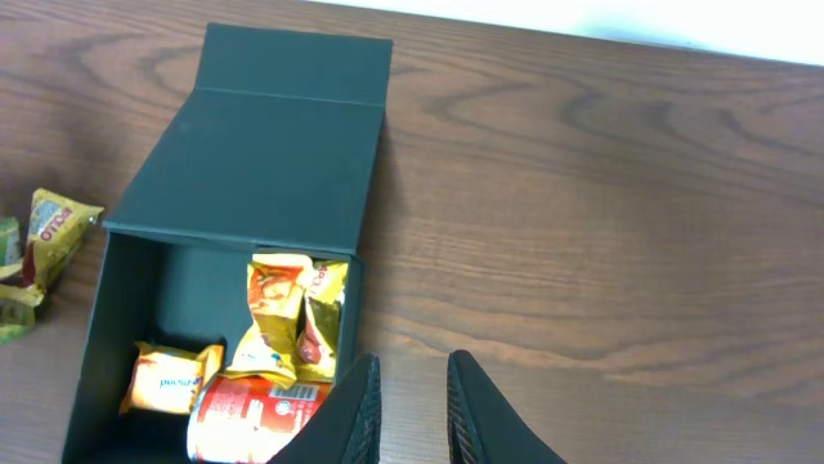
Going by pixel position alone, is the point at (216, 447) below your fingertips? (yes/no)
Yes.
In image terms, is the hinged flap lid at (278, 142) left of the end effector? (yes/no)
Yes.
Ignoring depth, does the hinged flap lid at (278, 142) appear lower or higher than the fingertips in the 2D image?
In the 2D image, the hinged flap lid at (278, 142) appears higher than the fingertips.
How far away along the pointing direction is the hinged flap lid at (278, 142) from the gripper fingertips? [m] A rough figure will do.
0.32 m or so.
